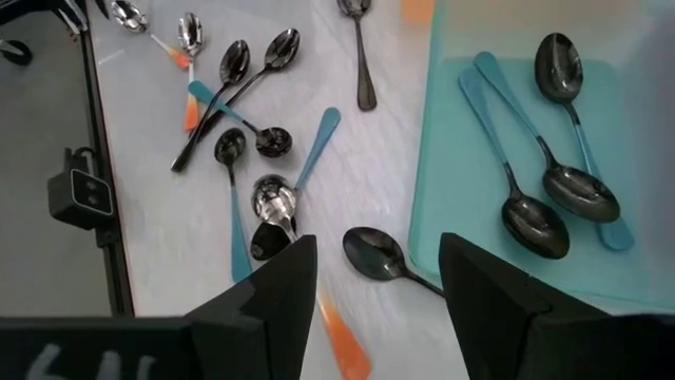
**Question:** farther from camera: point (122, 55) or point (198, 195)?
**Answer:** point (122, 55)

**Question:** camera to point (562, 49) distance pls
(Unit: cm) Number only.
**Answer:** 31.1

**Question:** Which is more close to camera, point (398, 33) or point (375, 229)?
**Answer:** point (375, 229)

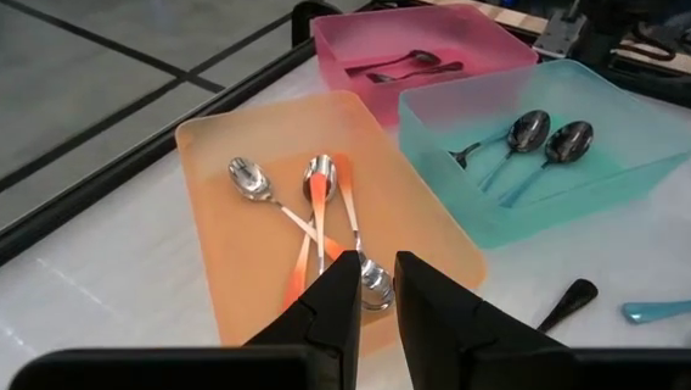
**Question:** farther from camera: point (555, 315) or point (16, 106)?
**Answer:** point (16, 106)

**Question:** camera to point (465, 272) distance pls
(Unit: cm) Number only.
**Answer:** 29.8

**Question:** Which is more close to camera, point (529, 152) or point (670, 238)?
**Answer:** point (670, 238)

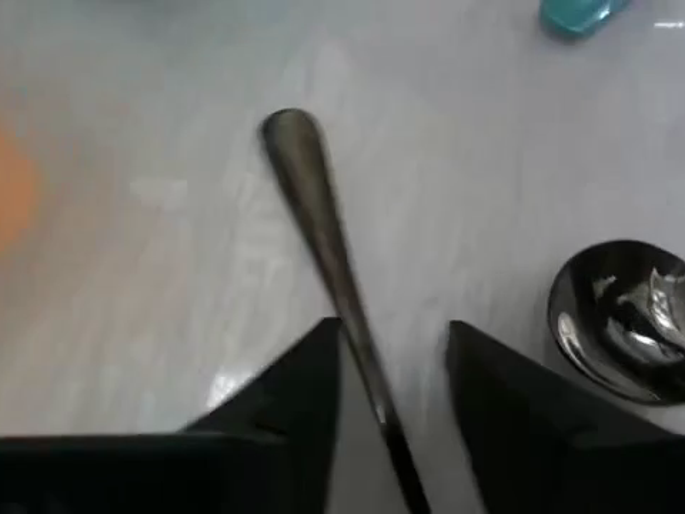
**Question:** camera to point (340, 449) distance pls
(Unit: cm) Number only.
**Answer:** 9.4

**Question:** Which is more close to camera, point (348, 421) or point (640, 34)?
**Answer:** point (348, 421)

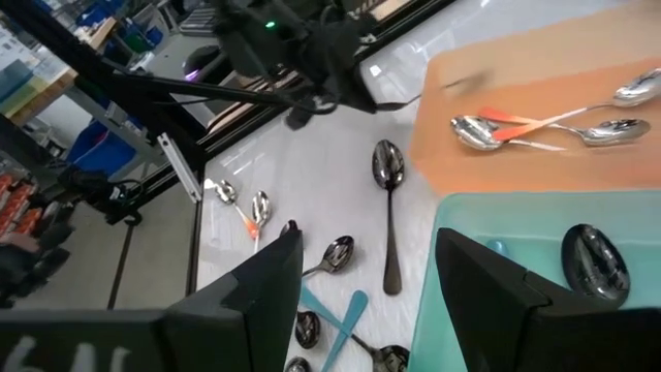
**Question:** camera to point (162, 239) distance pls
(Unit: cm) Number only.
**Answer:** 218.2

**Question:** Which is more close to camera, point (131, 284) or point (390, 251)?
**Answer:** point (390, 251)

